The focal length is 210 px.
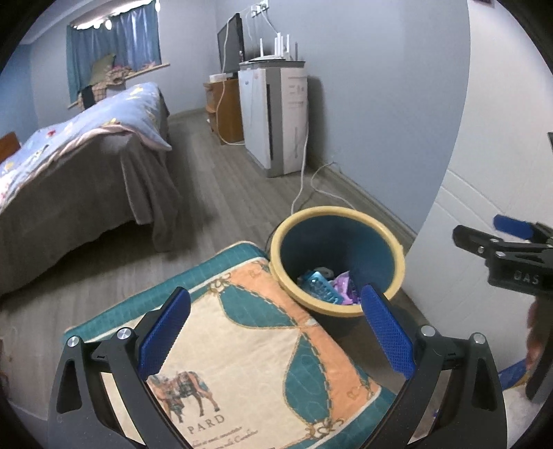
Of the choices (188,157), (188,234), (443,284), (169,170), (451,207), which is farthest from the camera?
(188,157)

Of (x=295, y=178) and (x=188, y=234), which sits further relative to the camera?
(x=295, y=178)

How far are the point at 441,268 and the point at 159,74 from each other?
10.963 ft

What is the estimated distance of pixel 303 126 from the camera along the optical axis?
95.8 centimetres

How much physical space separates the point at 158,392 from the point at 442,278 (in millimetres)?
649

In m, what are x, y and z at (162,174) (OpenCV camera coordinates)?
(-0.440, -0.205, 0.718)

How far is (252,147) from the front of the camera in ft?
3.805

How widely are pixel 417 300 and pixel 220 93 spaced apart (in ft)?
5.163

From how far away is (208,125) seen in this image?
1.960 metres

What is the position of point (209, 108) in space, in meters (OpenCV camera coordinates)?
(-0.544, -0.964, 1.466)

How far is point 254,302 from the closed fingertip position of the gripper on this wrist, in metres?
0.224

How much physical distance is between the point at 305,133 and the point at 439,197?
2.510 feet

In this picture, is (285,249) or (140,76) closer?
(285,249)

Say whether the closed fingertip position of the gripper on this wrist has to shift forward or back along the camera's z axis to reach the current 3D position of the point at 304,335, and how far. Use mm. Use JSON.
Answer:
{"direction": "forward", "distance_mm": 156}

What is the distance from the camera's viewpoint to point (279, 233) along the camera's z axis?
0.404 m

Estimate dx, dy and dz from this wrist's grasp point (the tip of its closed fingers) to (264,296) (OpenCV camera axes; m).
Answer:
(-0.021, 0.079, 0.210)

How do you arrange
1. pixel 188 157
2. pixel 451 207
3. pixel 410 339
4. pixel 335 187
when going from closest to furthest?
pixel 410 339 < pixel 451 207 < pixel 335 187 < pixel 188 157

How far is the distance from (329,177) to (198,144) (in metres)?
1.116

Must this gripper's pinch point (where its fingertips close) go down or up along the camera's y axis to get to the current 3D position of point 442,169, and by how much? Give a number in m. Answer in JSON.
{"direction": "up", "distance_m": 0.210}

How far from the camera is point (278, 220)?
0.838 metres

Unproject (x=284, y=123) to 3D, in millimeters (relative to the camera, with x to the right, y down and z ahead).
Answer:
(38, -490, 911)

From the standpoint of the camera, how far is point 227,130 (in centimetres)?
142.6

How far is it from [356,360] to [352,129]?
2.702ft

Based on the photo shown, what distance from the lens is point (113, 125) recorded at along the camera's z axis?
0.478m

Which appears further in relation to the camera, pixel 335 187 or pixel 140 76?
pixel 140 76

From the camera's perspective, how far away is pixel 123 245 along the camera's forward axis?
75.1 cm

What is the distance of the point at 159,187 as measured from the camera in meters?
0.705
